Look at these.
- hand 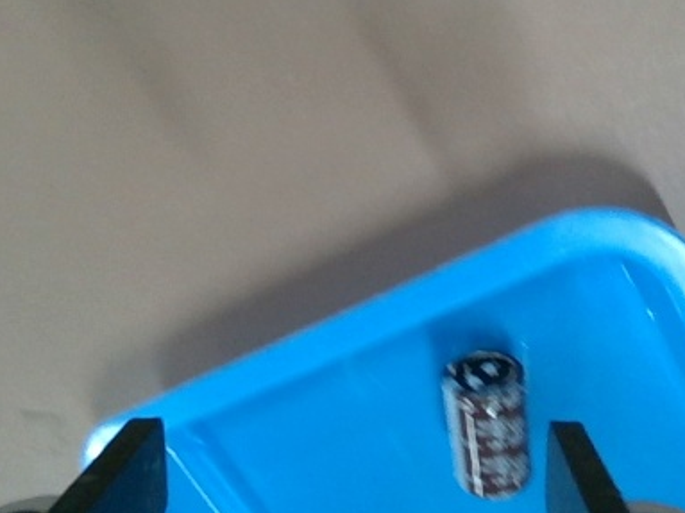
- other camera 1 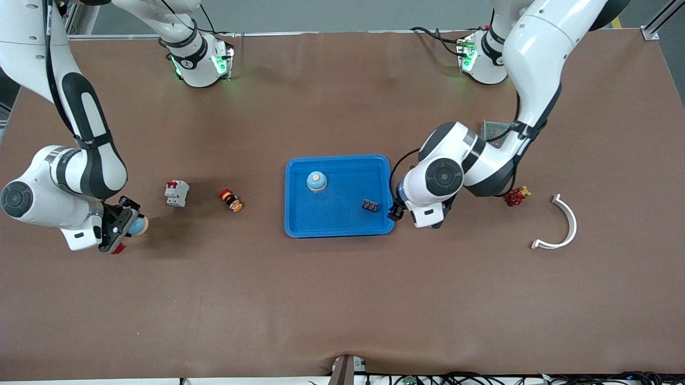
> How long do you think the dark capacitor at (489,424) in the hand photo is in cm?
I'd put the dark capacitor at (489,424) in the hand photo at 5.5 centimeters.
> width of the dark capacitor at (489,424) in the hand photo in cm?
Probably around 2.8 centimeters.
